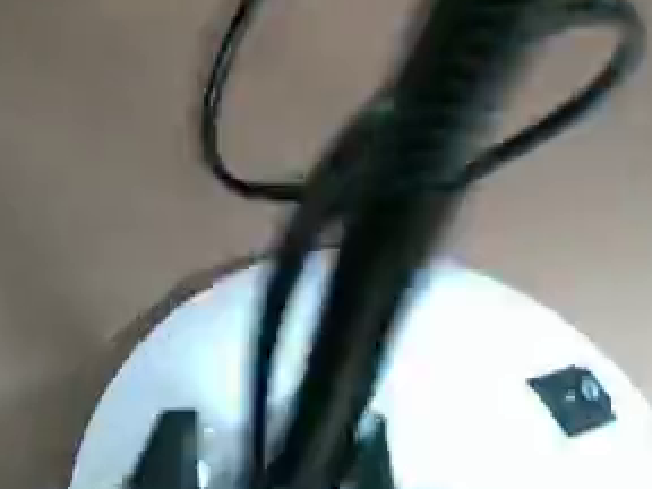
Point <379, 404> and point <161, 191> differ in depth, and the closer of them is point <379, 404>.
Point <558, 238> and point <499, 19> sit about 20 cm from each other.
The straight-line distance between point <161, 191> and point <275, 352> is 10 cm.
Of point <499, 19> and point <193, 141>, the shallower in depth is point <499, 19>.
